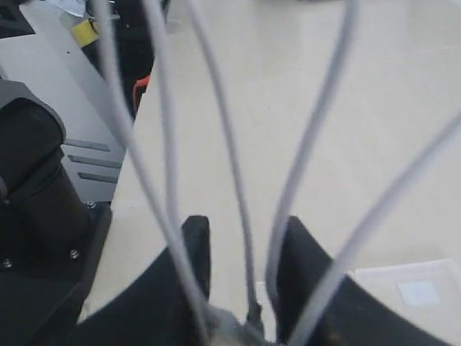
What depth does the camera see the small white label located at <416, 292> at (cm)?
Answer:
The small white label located at <416, 292> sits about 38 centimetres away.
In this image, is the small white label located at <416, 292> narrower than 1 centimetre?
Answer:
no
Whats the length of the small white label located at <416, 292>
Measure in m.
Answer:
That's around 0.03 metres.
